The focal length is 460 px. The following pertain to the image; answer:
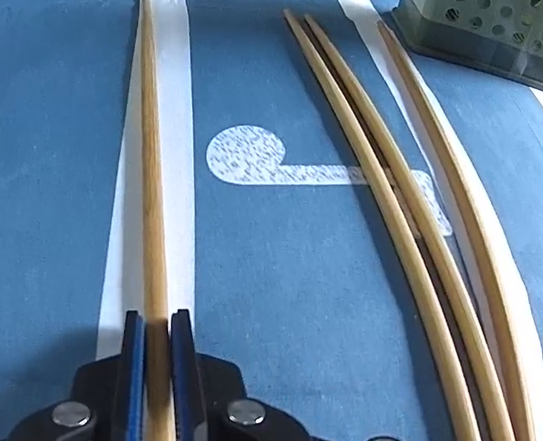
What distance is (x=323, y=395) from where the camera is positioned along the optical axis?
0.123 meters

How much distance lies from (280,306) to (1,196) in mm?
104

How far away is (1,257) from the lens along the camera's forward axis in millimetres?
126

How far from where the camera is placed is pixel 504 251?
171 millimetres

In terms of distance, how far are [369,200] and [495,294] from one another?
6.1 cm

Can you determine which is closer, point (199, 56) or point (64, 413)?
point (64, 413)

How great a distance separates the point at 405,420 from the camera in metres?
0.123

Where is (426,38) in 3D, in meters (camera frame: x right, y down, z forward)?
(0.099, -0.107, 0.251)

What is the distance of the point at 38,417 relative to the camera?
0.064 m

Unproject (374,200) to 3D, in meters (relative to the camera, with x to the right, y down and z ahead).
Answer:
(0.040, -0.007, 0.173)

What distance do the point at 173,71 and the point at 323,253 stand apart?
0.363 ft

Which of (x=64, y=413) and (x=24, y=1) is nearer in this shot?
(x=64, y=413)

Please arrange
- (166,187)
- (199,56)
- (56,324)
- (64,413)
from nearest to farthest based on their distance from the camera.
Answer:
1. (64,413)
2. (56,324)
3. (166,187)
4. (199,56)

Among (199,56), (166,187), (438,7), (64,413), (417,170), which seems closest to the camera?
(64,413)

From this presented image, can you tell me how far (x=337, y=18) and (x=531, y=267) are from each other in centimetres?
18.2

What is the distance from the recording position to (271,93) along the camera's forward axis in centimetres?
20.1

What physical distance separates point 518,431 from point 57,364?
14.6 cm

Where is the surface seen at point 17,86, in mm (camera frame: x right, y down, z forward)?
(-113, -62, 177)

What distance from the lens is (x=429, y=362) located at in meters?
0.136

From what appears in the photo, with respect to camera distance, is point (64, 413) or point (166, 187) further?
point (166, 187)

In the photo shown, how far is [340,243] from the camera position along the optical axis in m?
0.157

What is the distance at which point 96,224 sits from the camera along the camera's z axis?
5.57 inches
